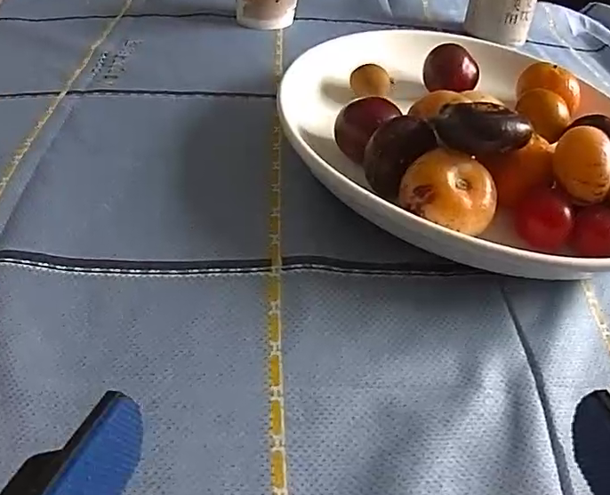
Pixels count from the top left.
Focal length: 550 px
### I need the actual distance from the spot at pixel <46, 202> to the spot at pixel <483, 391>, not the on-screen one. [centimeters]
approx. 23.4 centimeters

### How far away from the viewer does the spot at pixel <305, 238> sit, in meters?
approx. 0.263 meters

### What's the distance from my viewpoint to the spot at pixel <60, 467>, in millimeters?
approx. 82 millimeters

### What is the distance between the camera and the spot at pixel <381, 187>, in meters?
approx. 0.263 meters

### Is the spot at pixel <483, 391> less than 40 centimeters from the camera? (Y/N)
Y

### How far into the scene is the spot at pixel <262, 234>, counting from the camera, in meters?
approx. 0.264 meters

